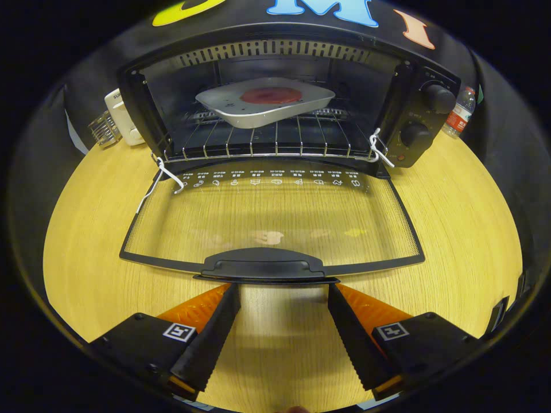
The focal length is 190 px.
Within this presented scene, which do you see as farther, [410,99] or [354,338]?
[410,99]

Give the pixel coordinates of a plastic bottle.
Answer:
[459,113]

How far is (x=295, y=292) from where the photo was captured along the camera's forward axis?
0.142 metres

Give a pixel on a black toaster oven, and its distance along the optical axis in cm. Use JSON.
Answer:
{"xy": [419, 115], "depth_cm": 12.1}

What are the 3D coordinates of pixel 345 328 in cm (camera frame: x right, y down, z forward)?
(4.2, 8.8, 8.5)

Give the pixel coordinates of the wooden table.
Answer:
(460, 229)

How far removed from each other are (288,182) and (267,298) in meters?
0.148

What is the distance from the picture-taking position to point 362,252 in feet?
0.517

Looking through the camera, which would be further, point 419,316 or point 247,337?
point 247,337

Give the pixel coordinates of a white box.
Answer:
(122, 117)

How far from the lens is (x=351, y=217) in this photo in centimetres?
18.4

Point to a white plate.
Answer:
(264,106)

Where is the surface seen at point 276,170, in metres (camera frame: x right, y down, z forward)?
(0.001, -0.052, 0.229)

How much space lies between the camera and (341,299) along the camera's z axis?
0.105 m

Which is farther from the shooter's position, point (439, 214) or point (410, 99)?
point (439, 214)

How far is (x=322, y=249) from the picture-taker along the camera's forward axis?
0.164 m

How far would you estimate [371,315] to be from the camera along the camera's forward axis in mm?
77

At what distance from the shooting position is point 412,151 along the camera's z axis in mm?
167

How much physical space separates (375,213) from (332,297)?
0.119 meters

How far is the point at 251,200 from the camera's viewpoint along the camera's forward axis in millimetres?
203

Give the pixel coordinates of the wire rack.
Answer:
(270, 143)

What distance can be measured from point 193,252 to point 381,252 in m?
0.187

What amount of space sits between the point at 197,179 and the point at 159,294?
0.544 ft
